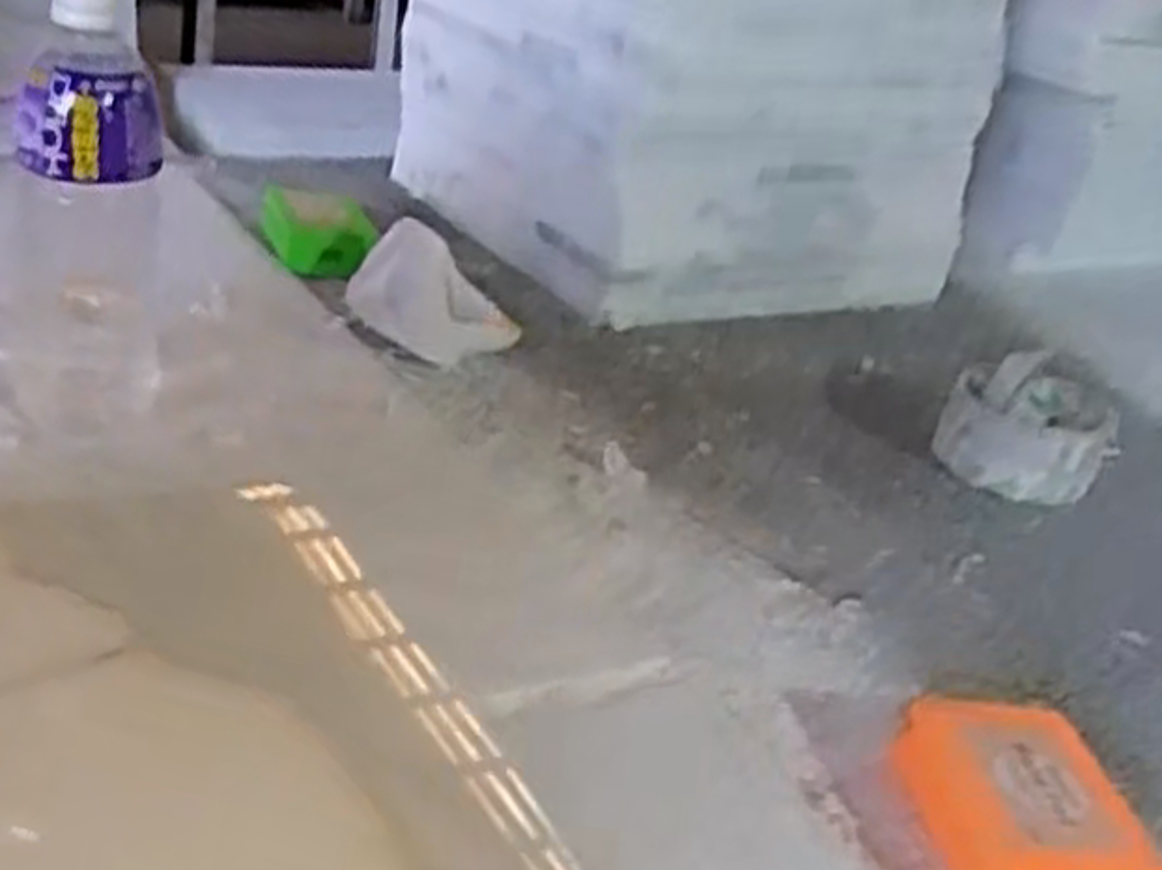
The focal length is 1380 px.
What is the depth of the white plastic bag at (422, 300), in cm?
81.0
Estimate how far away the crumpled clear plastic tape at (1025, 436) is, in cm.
75.7
